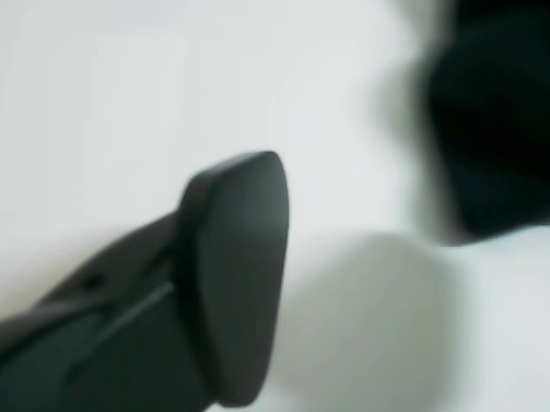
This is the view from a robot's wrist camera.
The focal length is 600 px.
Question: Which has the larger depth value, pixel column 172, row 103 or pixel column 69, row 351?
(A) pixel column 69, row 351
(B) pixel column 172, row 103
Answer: B

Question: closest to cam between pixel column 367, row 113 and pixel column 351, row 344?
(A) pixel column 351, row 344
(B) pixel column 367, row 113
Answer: A

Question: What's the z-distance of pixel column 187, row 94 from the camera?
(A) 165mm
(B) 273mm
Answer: A

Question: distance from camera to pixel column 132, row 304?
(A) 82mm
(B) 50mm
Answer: A

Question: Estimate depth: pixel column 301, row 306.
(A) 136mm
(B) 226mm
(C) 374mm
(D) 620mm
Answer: A

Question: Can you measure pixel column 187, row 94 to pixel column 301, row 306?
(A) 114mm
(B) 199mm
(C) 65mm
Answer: C

